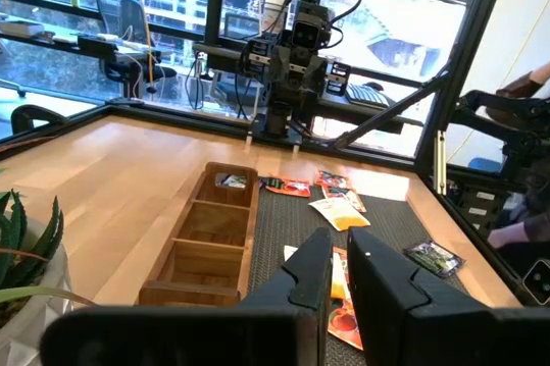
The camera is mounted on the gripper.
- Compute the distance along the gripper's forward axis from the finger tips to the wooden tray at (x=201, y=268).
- 6.8 in
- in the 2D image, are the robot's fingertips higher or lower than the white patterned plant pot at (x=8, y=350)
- Higher
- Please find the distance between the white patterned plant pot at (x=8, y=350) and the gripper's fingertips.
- 4.9 in
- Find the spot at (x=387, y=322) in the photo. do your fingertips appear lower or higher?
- Higher
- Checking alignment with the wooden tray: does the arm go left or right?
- Left
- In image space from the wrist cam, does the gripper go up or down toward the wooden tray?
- Down
